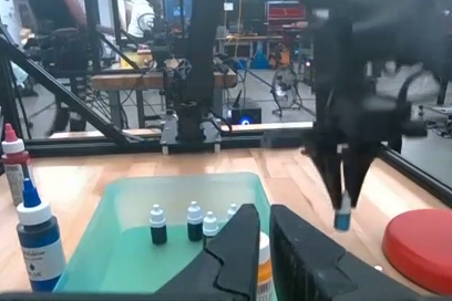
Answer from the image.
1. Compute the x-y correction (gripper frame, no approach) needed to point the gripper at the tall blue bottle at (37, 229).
16.1 cm to the left, then 8.6 cm down
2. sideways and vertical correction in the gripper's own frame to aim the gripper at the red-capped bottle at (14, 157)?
23.8 cm to the left, then 6.4 cm down
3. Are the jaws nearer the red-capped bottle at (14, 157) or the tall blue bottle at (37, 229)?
the tall blue bottle
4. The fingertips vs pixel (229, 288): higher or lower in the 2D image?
higher
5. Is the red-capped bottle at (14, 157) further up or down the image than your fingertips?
up
